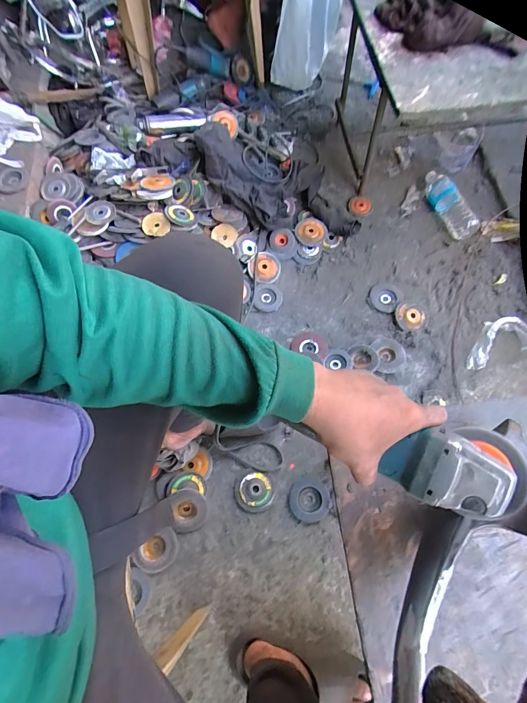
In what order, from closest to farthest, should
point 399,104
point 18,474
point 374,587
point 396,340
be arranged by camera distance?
1. point 18,474
2. point 374,587
3. point 399,104
4. point 396,340

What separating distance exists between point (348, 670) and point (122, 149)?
1450 millimetres

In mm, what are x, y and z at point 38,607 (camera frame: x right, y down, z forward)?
(-129, 147, 196)

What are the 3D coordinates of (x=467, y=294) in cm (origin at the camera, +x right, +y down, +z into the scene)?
(59.8, -16.6, 100.2)

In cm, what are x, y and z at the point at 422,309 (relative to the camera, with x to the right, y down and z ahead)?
(44.8, -11.9, 96.2)

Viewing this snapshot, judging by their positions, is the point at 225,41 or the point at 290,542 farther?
the point at 225,41

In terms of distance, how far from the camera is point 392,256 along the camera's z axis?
1035 millimetres

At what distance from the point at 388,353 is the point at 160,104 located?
1.252 meters

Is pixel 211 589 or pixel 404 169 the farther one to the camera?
pixel 404 169

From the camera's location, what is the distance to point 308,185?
1084 millimetres

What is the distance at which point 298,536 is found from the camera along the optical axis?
2.588 ft

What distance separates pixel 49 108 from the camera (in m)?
1.176

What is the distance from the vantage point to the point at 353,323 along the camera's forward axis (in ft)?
3.266

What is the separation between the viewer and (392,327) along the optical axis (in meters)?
0.957

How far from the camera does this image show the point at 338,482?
1.387ft

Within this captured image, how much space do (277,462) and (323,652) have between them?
1.228 feet

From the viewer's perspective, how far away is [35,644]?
0.729 feet

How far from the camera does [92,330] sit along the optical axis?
0.800ft

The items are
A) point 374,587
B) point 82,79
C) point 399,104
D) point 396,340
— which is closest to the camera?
point 374,587

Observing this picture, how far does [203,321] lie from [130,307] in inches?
2.25

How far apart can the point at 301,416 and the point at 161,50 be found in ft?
5.300

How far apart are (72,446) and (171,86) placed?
151.0cm

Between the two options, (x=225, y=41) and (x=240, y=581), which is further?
(x=225, y=41)
